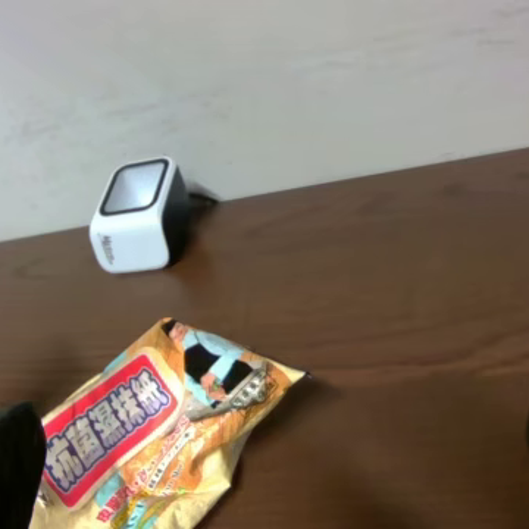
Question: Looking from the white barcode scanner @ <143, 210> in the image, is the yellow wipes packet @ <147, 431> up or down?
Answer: Down.

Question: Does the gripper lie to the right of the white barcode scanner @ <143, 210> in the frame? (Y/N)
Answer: Y.

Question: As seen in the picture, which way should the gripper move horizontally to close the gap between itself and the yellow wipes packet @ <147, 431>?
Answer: Left.

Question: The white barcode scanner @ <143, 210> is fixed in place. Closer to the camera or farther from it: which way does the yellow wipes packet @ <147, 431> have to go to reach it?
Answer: Farther.

